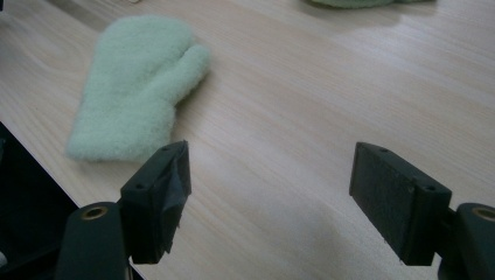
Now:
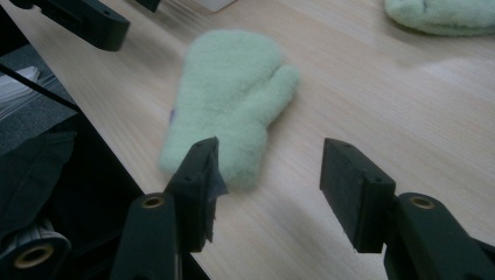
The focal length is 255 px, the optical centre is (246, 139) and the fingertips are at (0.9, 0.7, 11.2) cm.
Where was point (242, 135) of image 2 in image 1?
[146, 113]
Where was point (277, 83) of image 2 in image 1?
[185, 62]
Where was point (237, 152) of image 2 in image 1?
[141, 129]
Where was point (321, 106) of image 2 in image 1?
[235, 82]
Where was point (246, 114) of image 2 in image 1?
[152, 93]
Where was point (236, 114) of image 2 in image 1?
[142, 95]
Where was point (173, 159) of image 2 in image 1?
[78, 144]
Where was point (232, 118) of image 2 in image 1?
[138, 98]
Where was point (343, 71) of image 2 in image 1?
[257, 48]
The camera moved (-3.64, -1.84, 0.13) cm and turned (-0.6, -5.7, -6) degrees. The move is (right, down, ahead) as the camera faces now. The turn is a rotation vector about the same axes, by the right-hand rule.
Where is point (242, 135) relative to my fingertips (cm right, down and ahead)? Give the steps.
Match in image 1: (146, 113)
Lens distortion: small
Corrected for the turn = (146, 113) rotated by (0.6, 5.7, 6) degrees = (177, 102)
Disparity in x = 177 - 242 = -65 px
Pixels from centre = 177 - 246 = -69 px
Depth = (focal length × move right - pixels from centre × move ahead) / disparity = (255 × (-3.64) - (-69) × 0.13) / (-65) = (-928.2 - (-8.97)) / (-65) = -919.23 / (-65) = 14.1 cm
Right of the camera = (x - centre x) × depth / focal length = (242 - 246) × 14.1 / 255 = -0.2 cm
Down from the camera = (y - centre y) × depth / focal length = (135 - 139) × 14.1 / 255 = -0.2 cm
Offset = (right, down, depth) - fingertips = (-0.2, -0.2, 14.1) - (0.9, 0.7, 11.2) = (-1.1, -0.9, 2.9) cm
Would the fingertips close on that exact spot? no
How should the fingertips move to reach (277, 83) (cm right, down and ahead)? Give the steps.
Match in image 1: (185, 62)
Lens distortion: small
Corrected for the turn = (185, 62) rotated by (0.6, 5.7, 6) degrees = (219, 56)
Disparity in x = 219 - 277 = -58 px
Pixels from centre = 219 - 246 = -27 px
Depth = (focal length × move right - pixels from centre × move ahead) / disparity = (255 × (-3.64) - (-27) × 0.13) / (-58) = (-928.2 - (-3.51)) / (-58) = -924.69 / (-58) = 15.9 cm
Right of the camera = (x - centre x) × depth / focal length = (277 - 246) × 15.9 / 255 = 1.9 cm
Down from the camera = (y - centre y) × depth / focal length = (83 - 139) × 15.9 / 255 = -3.5 cm
Offset = (right, down, depth) - fingertips = (1.9, -3.5, 15.9) - (0.9, 0.7, 11.2) = (1.0, -4.2, 4.7) cm
Would the fingertips close on that exact spot? no
